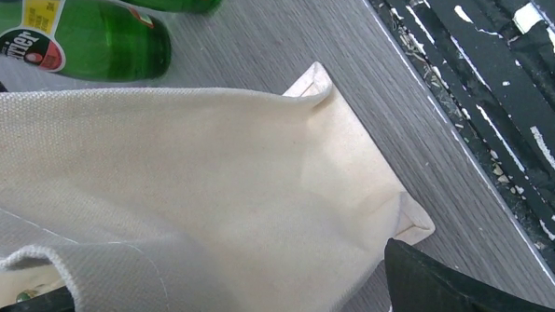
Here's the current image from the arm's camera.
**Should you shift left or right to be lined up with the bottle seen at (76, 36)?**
left

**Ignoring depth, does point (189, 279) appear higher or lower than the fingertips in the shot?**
lower

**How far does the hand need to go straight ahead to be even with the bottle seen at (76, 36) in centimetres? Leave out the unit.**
18.8

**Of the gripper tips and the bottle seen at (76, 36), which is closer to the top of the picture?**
the bottle seen at (76, 36)

